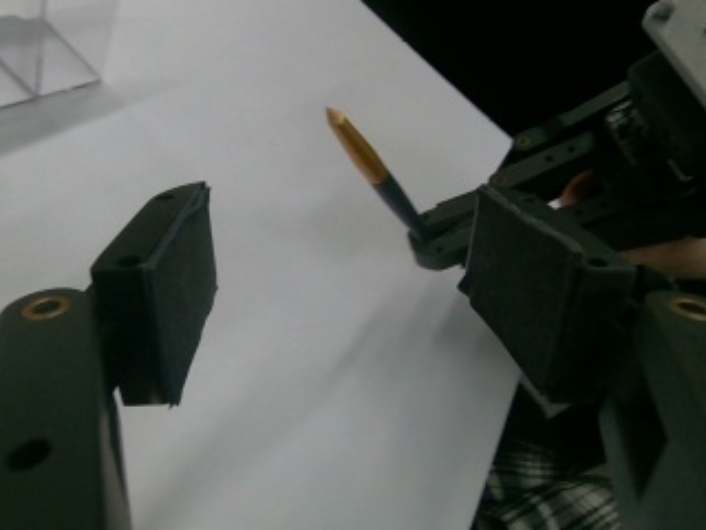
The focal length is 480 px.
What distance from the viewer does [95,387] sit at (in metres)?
0.056

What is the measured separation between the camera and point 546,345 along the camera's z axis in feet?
0.288

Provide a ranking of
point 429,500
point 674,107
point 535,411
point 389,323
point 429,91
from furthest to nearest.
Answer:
1. point 429,91
2. point 535,411
3. point 389,323
4. point 429,500
5. point 674,107

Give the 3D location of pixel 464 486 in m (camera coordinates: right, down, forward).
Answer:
(0.057, 0.114, 0.250)

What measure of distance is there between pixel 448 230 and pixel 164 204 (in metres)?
0.149

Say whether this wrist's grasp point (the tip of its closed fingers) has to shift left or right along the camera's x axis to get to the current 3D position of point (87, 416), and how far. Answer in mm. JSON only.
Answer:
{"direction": "left", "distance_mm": 27}

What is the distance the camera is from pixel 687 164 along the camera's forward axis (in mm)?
183

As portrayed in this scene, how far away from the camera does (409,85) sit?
0.458 meters

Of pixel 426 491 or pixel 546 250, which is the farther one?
pixel 426 491

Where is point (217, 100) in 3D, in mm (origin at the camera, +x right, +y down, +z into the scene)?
(-88, -107, 305)

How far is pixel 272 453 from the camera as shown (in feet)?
0.664

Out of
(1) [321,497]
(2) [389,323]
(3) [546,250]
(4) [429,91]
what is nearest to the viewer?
(3) [546,250]

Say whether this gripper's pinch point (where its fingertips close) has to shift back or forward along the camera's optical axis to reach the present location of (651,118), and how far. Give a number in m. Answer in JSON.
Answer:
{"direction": "forward", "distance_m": 0.080}

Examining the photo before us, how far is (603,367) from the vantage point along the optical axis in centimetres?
8.5

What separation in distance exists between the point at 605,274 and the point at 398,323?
21.2cm

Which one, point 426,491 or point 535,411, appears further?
point 535,411

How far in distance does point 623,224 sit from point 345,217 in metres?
0.158

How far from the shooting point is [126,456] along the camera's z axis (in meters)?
0.171

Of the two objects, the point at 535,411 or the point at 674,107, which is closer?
the point at 674,107

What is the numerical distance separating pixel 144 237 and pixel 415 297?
23.9 cm

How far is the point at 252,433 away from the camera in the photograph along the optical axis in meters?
0.202

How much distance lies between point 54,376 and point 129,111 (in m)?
0.242

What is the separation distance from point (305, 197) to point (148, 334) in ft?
0.752

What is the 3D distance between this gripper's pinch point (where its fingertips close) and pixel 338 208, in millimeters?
207

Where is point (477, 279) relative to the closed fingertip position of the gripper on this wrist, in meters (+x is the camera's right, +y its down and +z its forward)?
(0.032, 0.008, 0.005)

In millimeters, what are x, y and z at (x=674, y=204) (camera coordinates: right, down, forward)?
(127, -24, 200)

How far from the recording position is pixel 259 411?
0.209m
